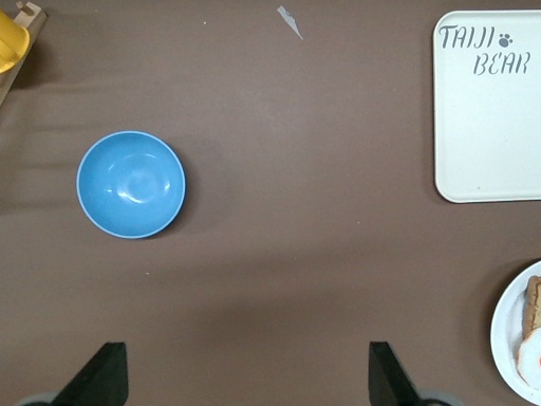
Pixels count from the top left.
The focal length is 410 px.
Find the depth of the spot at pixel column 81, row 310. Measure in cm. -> 56.8 centimetres
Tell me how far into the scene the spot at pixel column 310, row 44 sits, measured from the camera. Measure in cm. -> 55.4 centimetres
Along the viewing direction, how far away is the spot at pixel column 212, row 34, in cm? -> 54.9 centimetres
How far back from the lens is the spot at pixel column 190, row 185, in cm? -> 56.2 centimetres
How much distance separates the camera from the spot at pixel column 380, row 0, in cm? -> 55.3 centimetres
